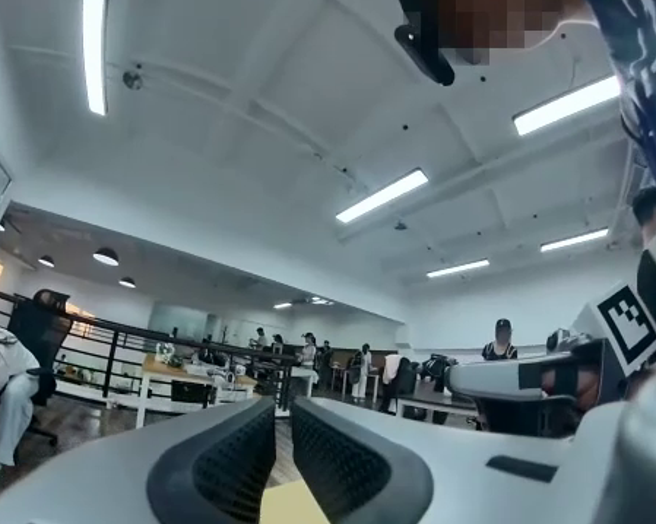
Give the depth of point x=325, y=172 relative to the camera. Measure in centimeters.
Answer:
It's 353 cm away.
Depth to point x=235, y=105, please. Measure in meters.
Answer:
Approximately 2.41 m.
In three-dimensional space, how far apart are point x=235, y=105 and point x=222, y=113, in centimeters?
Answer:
About 25 cm, straight-line.
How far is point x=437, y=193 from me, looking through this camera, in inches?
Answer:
Around 138 in.
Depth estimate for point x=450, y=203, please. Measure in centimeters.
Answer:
I'd estimate 378 cm.
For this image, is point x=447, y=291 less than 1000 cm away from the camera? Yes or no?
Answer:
Yes.
